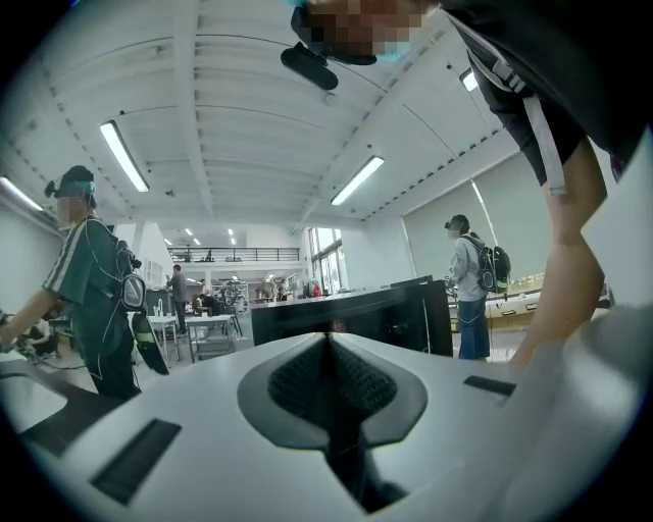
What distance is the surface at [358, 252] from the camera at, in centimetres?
Maybe 500.4cm.

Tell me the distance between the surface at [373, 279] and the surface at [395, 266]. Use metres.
0.855m

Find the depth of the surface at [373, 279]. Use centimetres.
Its depth is about 453.5cm.

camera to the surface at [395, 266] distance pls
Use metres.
It's about 3.915m away.

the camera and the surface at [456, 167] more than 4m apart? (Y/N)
N

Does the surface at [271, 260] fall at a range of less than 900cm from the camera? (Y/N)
Y

